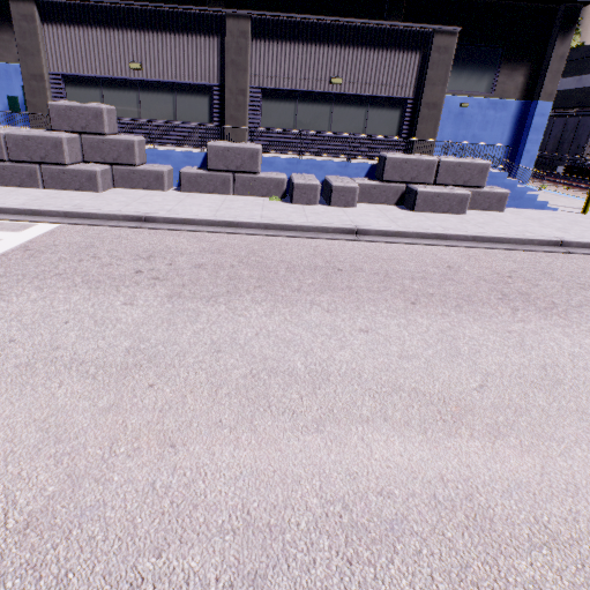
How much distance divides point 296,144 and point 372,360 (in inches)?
502

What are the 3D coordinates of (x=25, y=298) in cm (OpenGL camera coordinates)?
(-437, -5, -580)

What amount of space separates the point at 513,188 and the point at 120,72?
1649 centimetres

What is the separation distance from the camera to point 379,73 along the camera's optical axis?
47.5 ft

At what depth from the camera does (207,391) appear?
4250mm

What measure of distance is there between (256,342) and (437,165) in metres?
11.6

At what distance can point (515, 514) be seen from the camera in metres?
3.29

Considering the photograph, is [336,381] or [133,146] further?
[133,146]

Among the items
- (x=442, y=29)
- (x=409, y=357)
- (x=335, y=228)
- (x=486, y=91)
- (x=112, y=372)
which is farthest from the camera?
(x=486, y=91)

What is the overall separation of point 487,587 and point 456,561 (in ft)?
0.70

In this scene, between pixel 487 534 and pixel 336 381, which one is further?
pixel 336 381

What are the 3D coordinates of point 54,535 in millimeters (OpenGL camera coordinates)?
(-1756, -1741, -2739)

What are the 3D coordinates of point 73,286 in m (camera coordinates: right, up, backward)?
(-3.90, 0.15, -6.31)

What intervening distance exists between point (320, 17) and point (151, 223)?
10346 mm

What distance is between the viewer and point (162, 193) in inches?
512

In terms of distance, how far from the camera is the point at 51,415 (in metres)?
3.72

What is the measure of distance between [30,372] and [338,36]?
50.4 ft

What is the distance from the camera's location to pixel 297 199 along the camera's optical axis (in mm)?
12842

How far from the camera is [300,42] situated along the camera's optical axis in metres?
13.8

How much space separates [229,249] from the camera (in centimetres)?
875

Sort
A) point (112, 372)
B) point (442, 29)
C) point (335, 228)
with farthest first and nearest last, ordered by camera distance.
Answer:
point (442, 29)
point (335, 228)
point (112, 372)

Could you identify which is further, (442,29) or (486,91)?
(486,91)

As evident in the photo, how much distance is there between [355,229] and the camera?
1051cm
